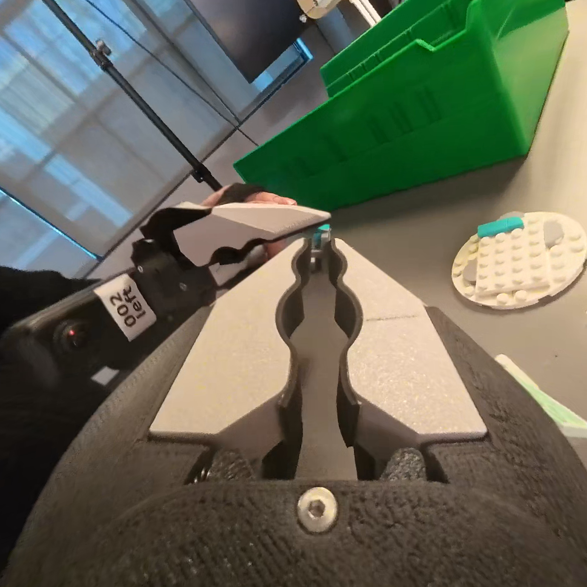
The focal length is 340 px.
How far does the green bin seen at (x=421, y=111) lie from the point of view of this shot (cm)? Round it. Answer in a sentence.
The green bin seen at (x=421, y=111) lies at roughly 22 centimeters from the camera.

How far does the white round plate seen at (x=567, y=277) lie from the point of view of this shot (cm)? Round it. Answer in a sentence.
The white round plate seen at (x=567, y=277) lies at roughly 14 centimeters from the camera.

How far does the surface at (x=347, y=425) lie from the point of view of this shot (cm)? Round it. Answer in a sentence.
The surface at (x=347, y=425) lies at roughly 8 centimeters from the camera.

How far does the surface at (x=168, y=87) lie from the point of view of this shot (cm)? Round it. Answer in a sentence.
The surface at (x=168, y=87) lies at roughly 246 centimeters from the camera.

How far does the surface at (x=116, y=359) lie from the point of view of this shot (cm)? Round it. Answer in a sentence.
The surface at (x=116, y=359) lies at roughly 22 centimeters from the camera.

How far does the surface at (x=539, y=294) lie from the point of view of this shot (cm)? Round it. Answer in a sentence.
The surface at (x=539, y=294) lies at roughly 15 centimeters from the camera.

